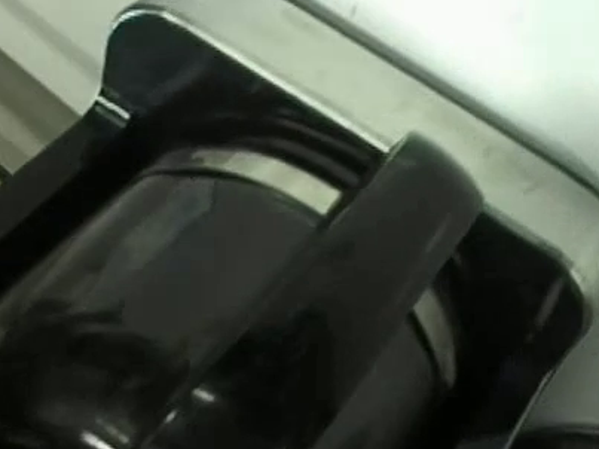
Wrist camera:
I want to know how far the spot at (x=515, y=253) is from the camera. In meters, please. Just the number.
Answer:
0.358
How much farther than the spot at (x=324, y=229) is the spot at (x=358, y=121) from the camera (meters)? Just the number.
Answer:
0.082
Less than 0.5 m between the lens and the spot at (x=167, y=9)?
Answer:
Yes.
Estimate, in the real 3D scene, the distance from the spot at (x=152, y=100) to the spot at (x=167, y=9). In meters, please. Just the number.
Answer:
0.036
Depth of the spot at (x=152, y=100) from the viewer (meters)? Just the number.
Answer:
0.420
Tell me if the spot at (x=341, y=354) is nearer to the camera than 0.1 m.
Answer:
No.
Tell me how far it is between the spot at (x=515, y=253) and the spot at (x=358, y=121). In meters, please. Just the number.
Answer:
0.069
